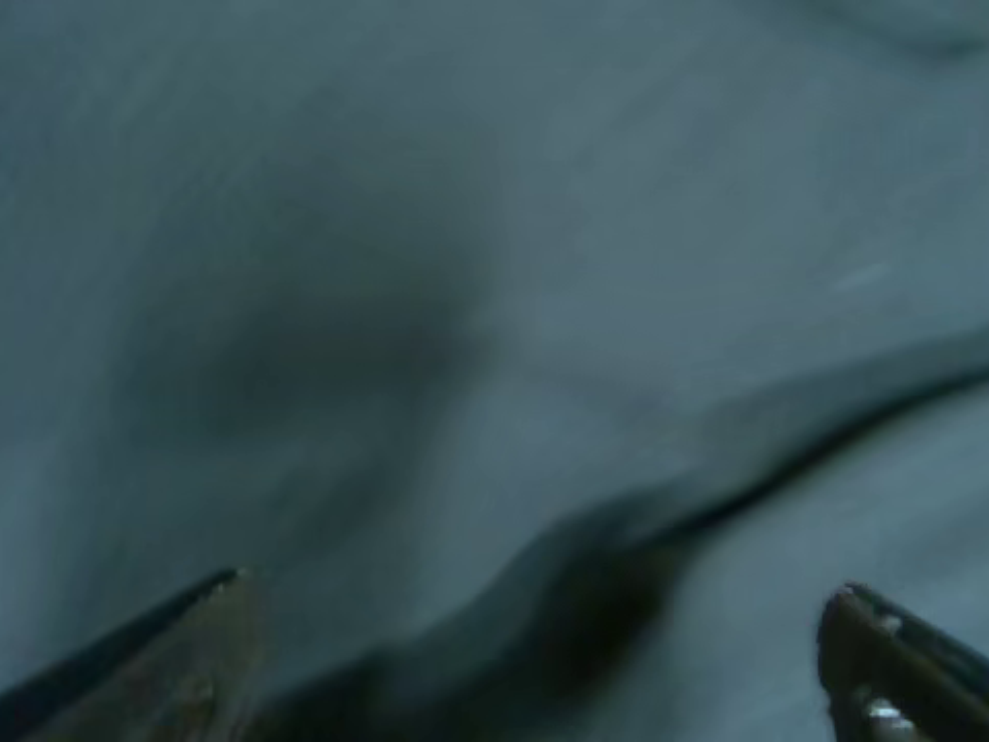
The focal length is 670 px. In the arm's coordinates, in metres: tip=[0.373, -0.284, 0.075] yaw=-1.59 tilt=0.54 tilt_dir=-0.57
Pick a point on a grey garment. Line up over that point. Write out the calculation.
Grey garment: pixel (361, 271)
Where the gripper would land: (444, 501)
Error right in the image ≈ -0.022 m
Error up in the image ≈ 0.059 m
Image right, in the arm's axes = (cos(yaw), sin(yaw)) = (cos(-1.59), sin(-1.59)) = (-0.019, -1.000)
Image up, in the arm's axes = (-sin(yaw), cos(yaw)) = (1.000, -0.019)
Move = error right * image right + error up * image up = -0.022 * (-0.019, -1.000) + 0.059 * (1.000, -0.019) = (0.059, 0.021) m
Target = tip + move = (0.373, -0.284) + (0.059, 0.021) = (0.432, -0.263) m
Distance to move = sqrt(0.059^2 + 0.021^2) = 0.063 m
Lined up to begin with (within 0.02 m)? 0.063 >= 0.02, so no
